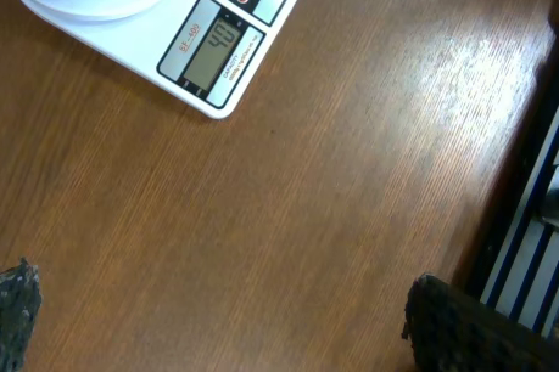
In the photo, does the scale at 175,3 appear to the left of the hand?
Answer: Yes
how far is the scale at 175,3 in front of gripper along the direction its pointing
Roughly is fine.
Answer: 23 centimeters
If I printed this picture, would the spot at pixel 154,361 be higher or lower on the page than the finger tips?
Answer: Lower
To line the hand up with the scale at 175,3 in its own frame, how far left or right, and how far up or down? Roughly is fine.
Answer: Left by 4 centimeters, then up by 5 centimeters
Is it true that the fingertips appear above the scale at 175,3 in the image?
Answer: No
